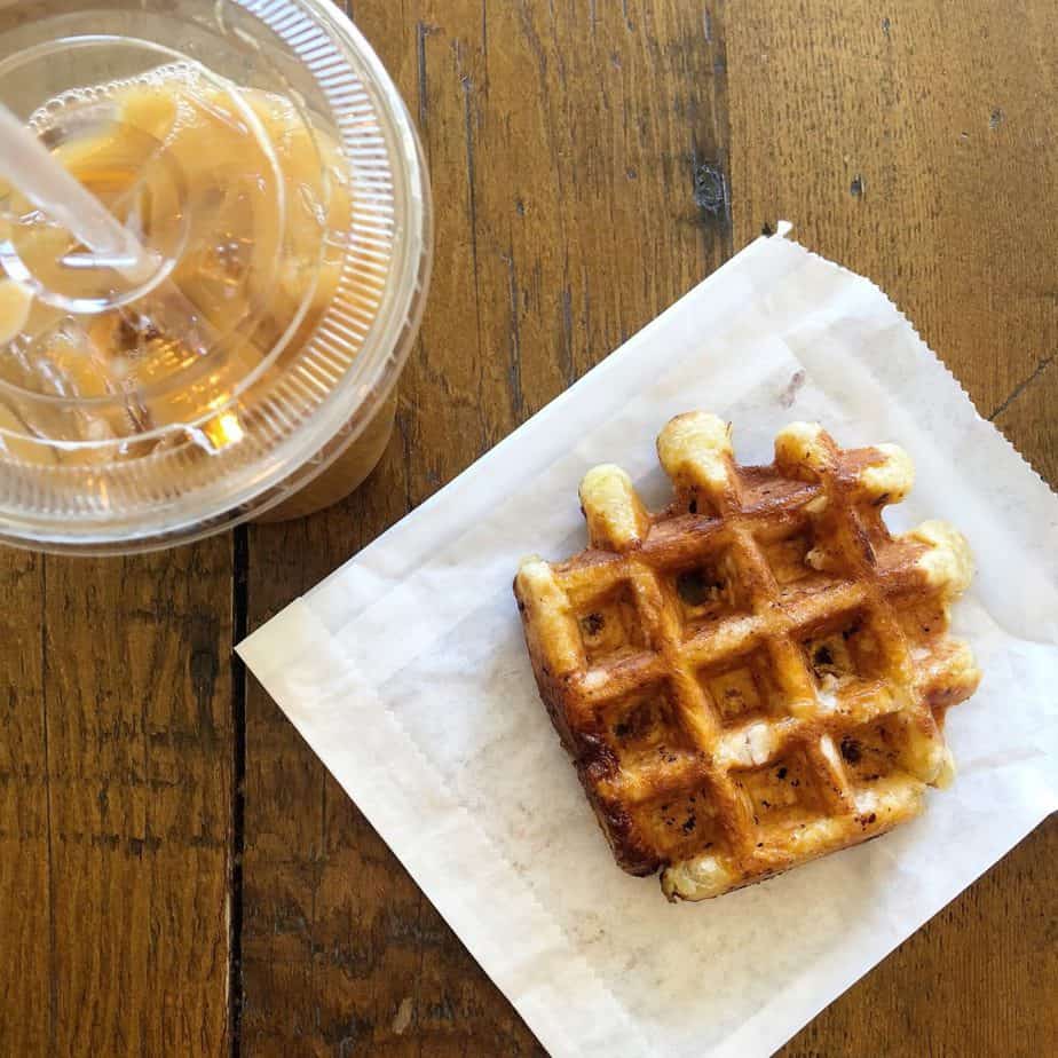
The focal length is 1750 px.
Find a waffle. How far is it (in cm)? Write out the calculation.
Pixel: (751, 656)
Edge pixels: (669, 897), (823, 433)
Size in pixels = sqrt((823 - 669)**2 + (897 - 433)**2) = 489 px
Actual size ~ 9.3 cm
Depth = focal length * actual size / size in pixels = 1750 * 9.3 / 489 = 33.3 cm
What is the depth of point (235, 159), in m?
0.293
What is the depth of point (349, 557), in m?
0.352
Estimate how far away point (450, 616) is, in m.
0.350
